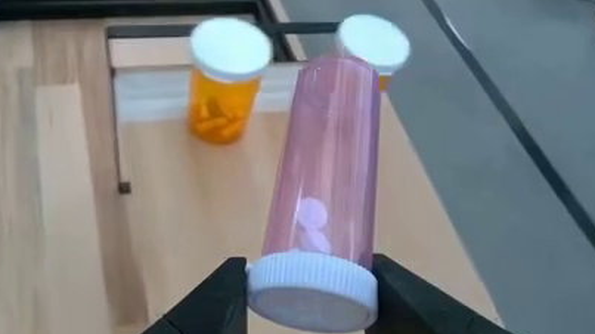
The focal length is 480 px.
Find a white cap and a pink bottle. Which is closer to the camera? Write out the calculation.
White cap: at (231, 48), depth ≈ 26.1 cm
Pink bottle: at (313, 284), depth ≈ 8.7 cm
Comparison: 8.7 < 26.1
Answer: pink bottle
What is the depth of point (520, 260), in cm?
154.6
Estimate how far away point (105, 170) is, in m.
0.453
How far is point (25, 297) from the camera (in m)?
0.376
